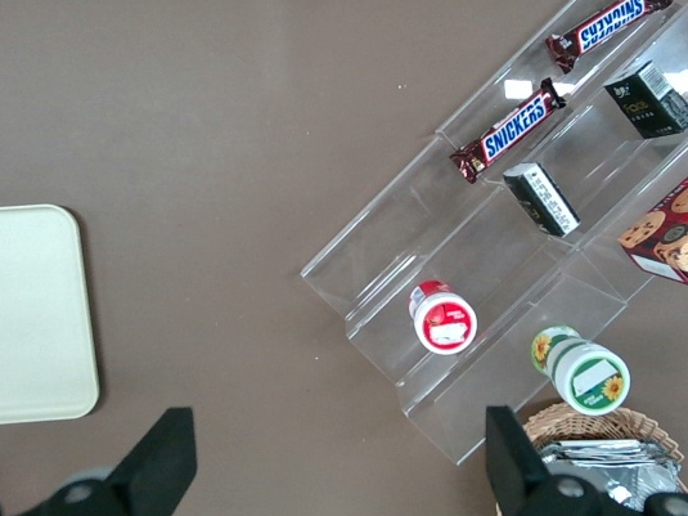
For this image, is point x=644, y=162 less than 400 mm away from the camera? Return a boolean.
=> False
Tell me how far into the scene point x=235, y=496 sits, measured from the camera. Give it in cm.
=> 67.2 cm.
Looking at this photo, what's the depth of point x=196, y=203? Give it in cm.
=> 61.1 cm.
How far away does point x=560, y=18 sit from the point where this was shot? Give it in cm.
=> 56.0 cm.
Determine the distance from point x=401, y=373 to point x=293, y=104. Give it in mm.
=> 335 mm.
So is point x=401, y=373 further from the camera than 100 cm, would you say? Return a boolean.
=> False
